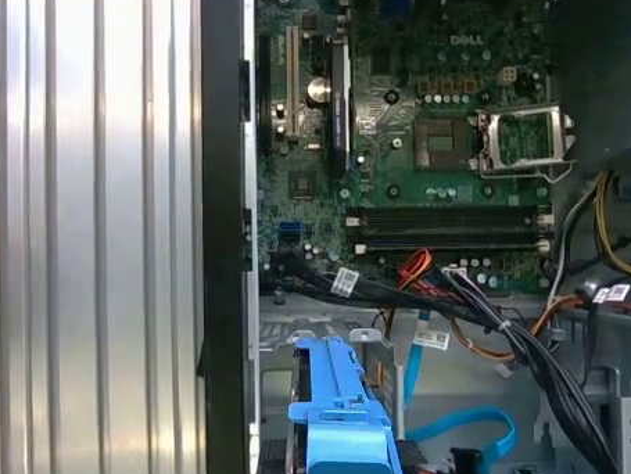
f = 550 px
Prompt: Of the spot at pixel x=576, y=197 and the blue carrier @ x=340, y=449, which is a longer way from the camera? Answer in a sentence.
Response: Between the blue carrier @ x=340, y=449 and the spot at pixel x=576, y=197, the one that lies farther from the camera is the spot at pixel x=576, y=197.

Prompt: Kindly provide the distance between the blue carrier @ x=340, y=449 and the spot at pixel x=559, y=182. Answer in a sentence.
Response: Going straight from the blue carrier @ x=340, y=449 to the spot at pixel x=559, y=182 covers 0.397 m.

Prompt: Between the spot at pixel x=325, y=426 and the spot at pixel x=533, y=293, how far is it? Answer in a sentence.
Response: The distance separating the spot at pixel x=533, y=293 and the spot at pixel x=325, y=426 is roughly 0.358 m.

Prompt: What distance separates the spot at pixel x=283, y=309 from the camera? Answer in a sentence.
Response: The spot at pixel x=283, y=309 appears at a camera distance of 0.438 m.

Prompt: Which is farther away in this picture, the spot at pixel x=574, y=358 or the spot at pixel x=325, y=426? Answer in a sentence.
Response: Between the spot at pixel x=574, y=358 and the spot at pixel x=325, y=426, the one lying at greater depth is the spot at pixel x=574, y=358.

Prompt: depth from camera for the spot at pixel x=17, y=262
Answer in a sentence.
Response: The range from the camera to the spot at pixel x=17, y=262 is 0.437 m.

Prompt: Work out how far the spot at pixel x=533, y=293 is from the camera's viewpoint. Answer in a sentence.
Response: Relative to the camera, the spot at pixel x=533, y=293 sits at a depth of 0.440 m.

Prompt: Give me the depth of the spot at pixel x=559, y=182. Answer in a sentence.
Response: The estimated depth of the spot at pixel x=559, y=182 from the camera is 0.452 m.

